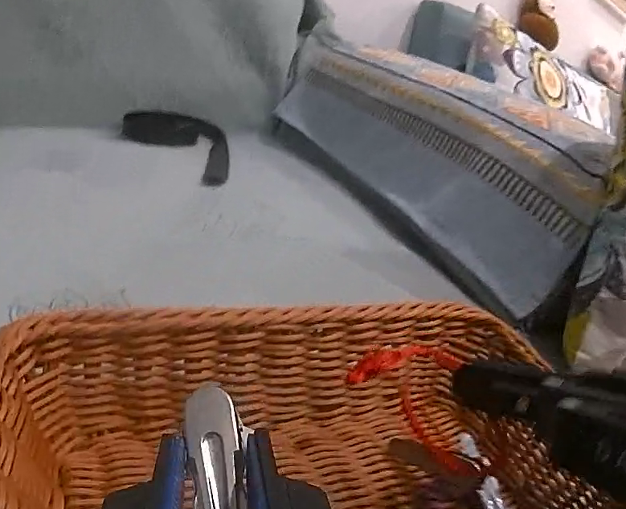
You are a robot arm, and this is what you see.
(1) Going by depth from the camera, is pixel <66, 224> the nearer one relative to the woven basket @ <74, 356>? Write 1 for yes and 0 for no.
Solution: 0
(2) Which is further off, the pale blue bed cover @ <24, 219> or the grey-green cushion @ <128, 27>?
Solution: the grey-green cushion
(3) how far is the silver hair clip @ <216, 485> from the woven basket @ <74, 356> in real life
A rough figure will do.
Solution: 116 millimetres
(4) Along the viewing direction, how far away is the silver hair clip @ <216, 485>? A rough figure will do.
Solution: 115 millimetres
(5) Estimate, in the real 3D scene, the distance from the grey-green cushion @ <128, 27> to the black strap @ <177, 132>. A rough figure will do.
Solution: 256 millimetres
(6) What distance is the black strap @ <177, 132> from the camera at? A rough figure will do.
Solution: 826 millimetres
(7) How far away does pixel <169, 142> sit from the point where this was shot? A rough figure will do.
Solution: 789 millimetres
